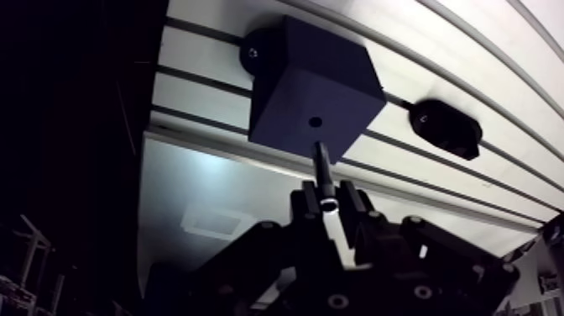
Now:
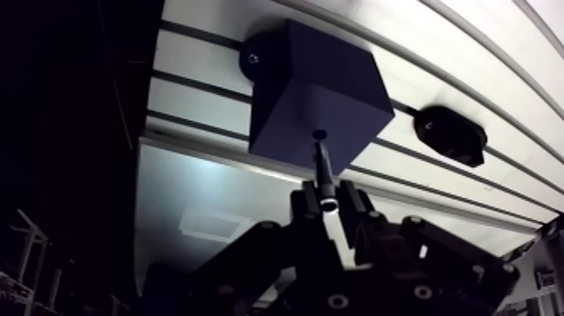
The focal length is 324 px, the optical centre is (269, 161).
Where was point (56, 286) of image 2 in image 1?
[59, 291]
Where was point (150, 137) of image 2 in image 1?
[155, 132]
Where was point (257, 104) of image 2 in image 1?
[256, 98]
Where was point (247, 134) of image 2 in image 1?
[247, 129]
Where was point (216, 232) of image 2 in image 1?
[218, 229]
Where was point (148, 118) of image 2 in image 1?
[152, 112]
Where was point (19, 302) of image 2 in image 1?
[21, 308]
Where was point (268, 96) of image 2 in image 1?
[266, 88]
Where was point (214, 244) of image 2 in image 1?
[216, 242]
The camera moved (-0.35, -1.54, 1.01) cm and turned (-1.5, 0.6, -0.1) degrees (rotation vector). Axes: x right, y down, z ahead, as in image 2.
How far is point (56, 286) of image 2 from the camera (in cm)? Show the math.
Same point in image 1: (59, 291)
Lens distortion: too large to triangulate
Estimated depth ≈ 304.0 cm
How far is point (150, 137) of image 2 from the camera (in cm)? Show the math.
Same point in image 1: (155, 132)
Lens distortion: too large to triangulate
Estimated depth ≈ 31.1 cm
